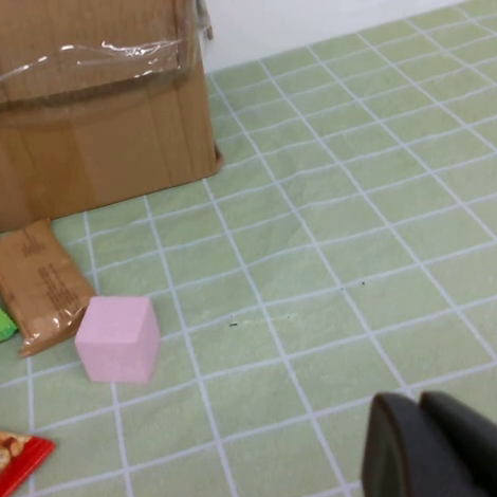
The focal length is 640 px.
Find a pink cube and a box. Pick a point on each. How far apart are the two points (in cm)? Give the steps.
Pink cube: pixel (120, 335), depth ≈ 35.4 cm
Box: pixel (79, 111), depth ≈ 45.2 cm
Offset in the image plane ≈ 15.1 cm
Depth offset = 45.2 − 35.4 = 9.8 cm
Straight-line distance = √(offset in the image plane² + depth offset²) = √(15.1² + 9.8²) = 18.0 cm
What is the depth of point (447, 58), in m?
0.573
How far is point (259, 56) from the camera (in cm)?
65.5
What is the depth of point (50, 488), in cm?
33.5
